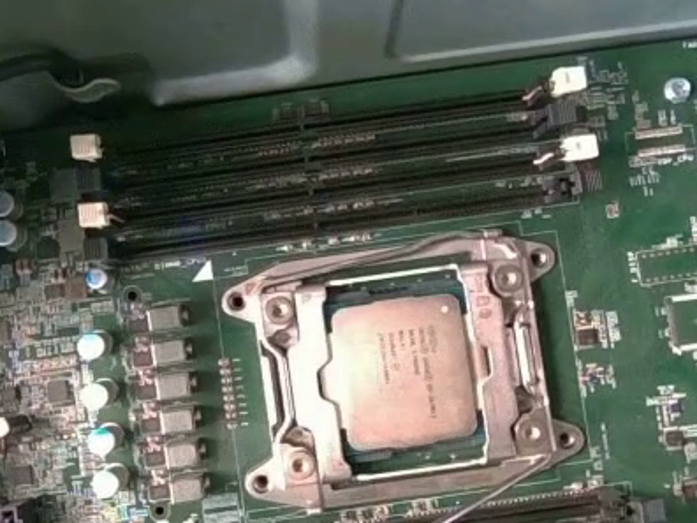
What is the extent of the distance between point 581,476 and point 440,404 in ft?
0.165

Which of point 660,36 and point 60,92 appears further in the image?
point 660,36

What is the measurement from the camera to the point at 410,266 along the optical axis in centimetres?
21.4

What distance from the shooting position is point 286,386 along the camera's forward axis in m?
0.206

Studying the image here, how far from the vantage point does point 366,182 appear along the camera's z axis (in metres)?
0.214

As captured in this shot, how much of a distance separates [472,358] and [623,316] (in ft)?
0.166

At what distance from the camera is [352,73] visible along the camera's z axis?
0.217 meters

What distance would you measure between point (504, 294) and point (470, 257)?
1.5 cm

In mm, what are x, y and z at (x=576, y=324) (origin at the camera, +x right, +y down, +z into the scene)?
(70, 20, 216)

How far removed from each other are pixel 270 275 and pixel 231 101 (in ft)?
0.187

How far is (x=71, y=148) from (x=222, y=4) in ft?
0.257

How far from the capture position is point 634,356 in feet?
0.709

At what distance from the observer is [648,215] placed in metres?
0.221

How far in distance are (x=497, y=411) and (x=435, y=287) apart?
4.1 cm

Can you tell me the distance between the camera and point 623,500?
0.200 m

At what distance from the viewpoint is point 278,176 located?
216 millimetres

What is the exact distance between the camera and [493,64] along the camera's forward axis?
227mm

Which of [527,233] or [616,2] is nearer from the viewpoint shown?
[616,2]

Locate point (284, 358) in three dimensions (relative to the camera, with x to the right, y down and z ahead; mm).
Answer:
(-19, 29, 207)

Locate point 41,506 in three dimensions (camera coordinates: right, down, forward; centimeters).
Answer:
(-9.4, 7.5, 20.6)
